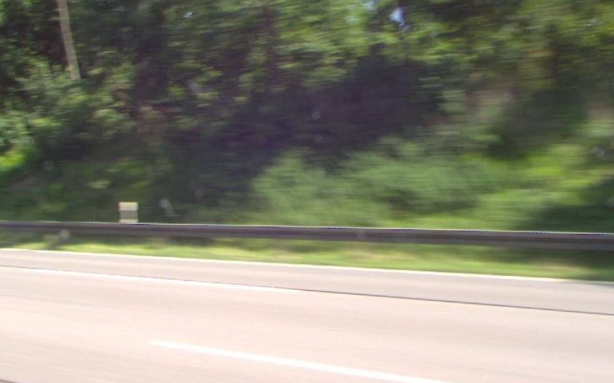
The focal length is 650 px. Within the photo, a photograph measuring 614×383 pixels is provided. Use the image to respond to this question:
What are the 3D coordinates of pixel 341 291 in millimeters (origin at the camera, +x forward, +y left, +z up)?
(10419, -527, -1532)

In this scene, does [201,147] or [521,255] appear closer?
[521,255]

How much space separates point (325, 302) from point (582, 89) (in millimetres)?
16120

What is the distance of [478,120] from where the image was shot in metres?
20.5

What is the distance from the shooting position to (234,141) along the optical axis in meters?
24.0

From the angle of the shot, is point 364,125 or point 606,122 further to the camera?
point 364,125

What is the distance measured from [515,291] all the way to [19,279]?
28.4ft

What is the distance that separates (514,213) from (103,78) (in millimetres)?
18732

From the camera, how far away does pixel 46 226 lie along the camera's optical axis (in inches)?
767

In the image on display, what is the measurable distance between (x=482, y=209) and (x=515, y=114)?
12.6 ft

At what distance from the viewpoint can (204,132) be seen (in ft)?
82.8

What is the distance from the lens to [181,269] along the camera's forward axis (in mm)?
13460

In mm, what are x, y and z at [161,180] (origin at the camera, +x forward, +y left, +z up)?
(23867, 5455, 368)

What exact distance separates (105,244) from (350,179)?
7.59 m

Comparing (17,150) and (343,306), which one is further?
(17,150)

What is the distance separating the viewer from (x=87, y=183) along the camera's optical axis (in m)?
25.0

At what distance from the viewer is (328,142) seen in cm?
2171

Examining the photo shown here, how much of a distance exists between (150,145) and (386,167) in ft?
36.5

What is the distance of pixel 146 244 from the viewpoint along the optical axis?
20316mm

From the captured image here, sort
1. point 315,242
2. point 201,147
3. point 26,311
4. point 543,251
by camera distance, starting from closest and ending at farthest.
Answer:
point 26,311, point 543,251, point 315,242, point 201,147

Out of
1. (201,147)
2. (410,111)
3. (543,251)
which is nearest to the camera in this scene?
(543,251)

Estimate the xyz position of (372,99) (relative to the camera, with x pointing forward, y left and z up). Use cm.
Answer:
(2205, -218, 297)

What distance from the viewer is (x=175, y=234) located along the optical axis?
1706 centimetres
